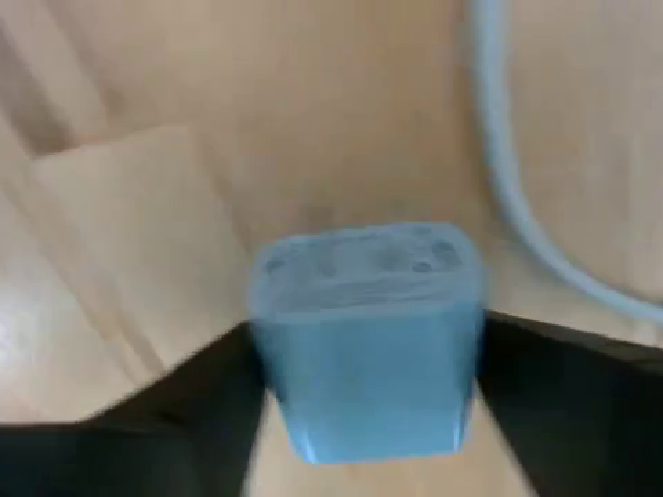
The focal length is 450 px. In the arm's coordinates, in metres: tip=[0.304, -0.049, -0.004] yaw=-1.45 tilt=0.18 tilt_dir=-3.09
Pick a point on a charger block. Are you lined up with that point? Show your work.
Charger block: pixel (368, 332)
Going straight down, the gripper lands at: (364, 326)
Offset right in the picture ≈ -0.002 m
Offset up in the picture ≈ 0.017 m
Picture right, in the arm's axes = (cos(yaw), sin(yaw)) = (cos(-1.45), sin(-1.45)) = (0.121, -0.993)
Picture up, in the arm's axes = (-sin(yaw), cos(yaw)) = (0.993, 0.121)
Move = offset right × picture right + offset up × picture up = -0.002 × (0.121, -0.993) + 0.017 × (0.993, 0.121) = (0.017, 0.004) m
New position = tip + move = (0.304, -0.049) + (0.017, 0.004) = (0.321, -0.045) m
Length of the move = √(0.017² + 0.004²) = 0.017 m
Lined up (within 0.02 m)? 0.017 < 0.02, so yes
